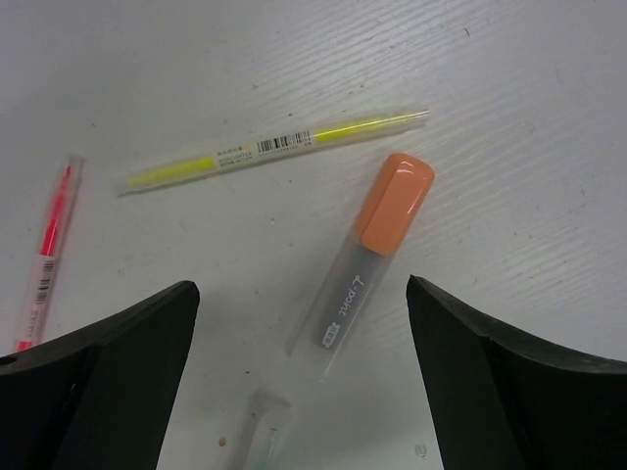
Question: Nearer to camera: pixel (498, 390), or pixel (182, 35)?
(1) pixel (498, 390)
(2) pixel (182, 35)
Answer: (1)

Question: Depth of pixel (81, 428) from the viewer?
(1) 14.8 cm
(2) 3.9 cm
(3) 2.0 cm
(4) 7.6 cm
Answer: (4)

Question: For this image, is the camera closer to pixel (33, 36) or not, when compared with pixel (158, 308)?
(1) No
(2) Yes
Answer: (1)

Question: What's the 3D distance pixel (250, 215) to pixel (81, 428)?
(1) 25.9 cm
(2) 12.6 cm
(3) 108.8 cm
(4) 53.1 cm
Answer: (2)

